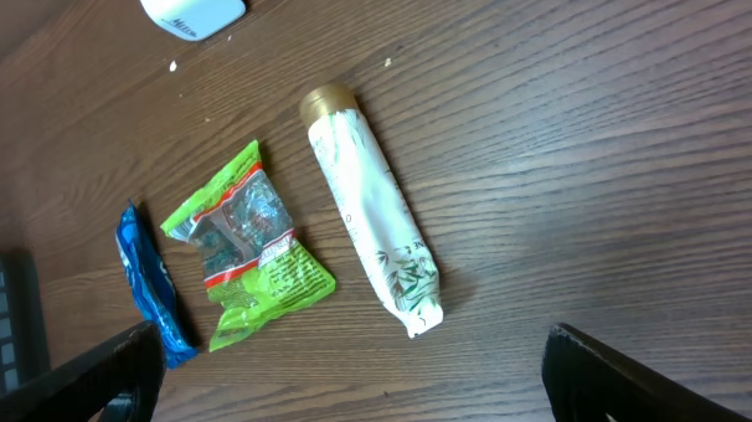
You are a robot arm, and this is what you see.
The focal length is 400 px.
Question: When the white tube at (395, 255) is pulled away from the blue packet at (149, 281), which side of the white tube at (395, 255) goes last, right or left?
Answer: left

Question: From the camera's view, which of right or left makes the statement 'the blue packet at (149, 281) lies to the ___ of the white tube at (395, 255)' untrue?
Answer: right

Question: Relative to the white tube at (395, 255), does the blue packet at (149, 281) belong to the background or the foreground of the shot?
Answer: the background

